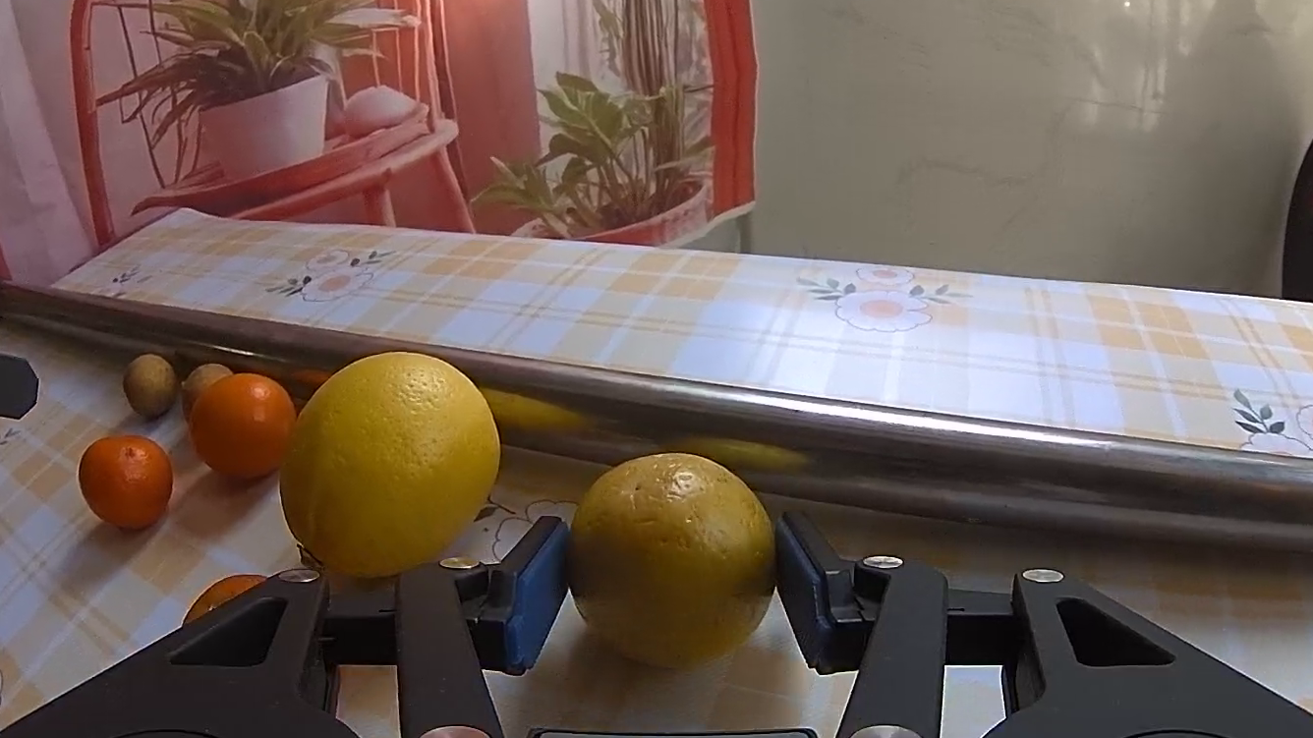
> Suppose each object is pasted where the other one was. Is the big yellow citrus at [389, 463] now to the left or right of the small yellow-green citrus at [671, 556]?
right
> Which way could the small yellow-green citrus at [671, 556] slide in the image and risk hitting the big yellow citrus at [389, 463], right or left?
left
